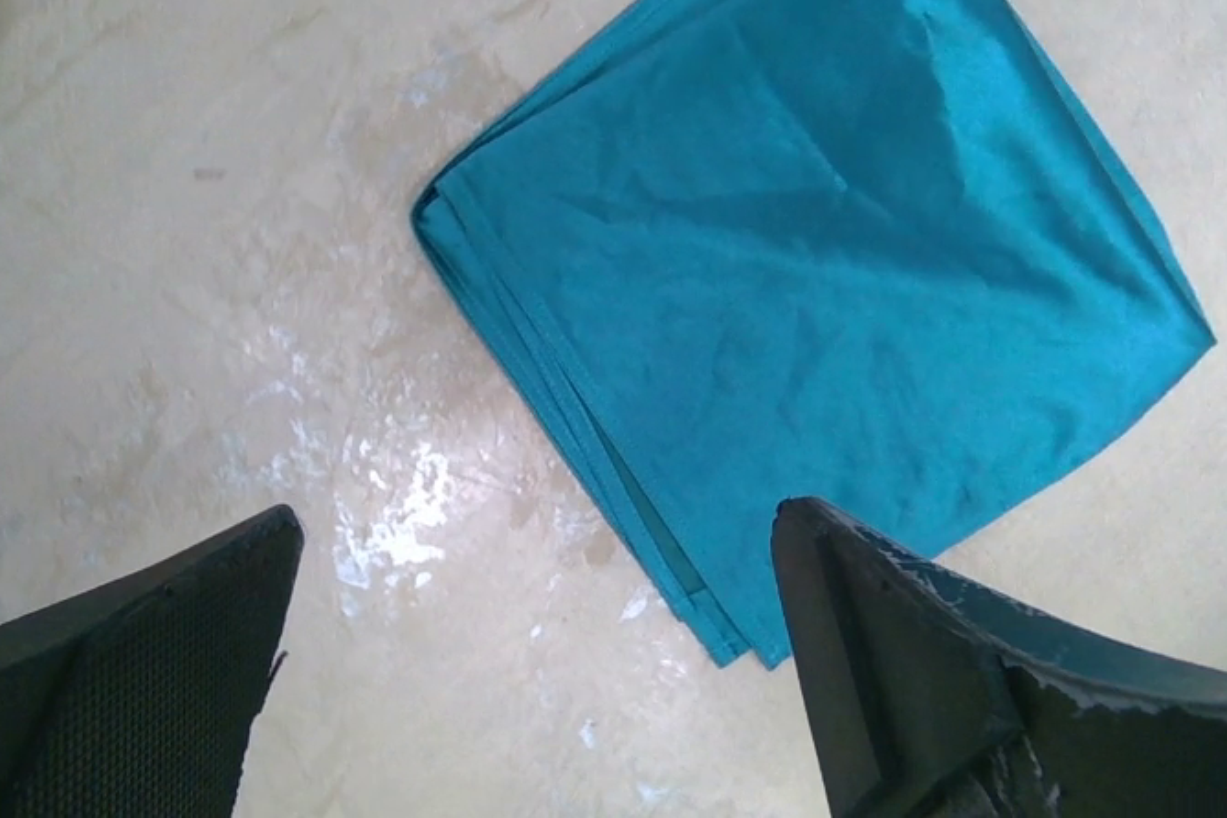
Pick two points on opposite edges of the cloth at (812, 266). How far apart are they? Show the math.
Real size ≈ 26.1 cm
Edges: (633, 6), (988, 521)
Apparent size = √((988 - 633)² + (521 - 6)²) = 625 px
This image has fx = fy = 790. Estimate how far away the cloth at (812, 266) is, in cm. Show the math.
Depth = focal length · real size / apparent size = 790 · 26.1 / 625 = 33.0 cm
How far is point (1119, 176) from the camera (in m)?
0.325
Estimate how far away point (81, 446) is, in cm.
31.8
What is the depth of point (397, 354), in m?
0.321
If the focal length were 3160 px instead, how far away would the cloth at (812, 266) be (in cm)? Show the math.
Depth = focal length · real size / apparent size = 3160 · 26.1 / 625 = 132.0 cm
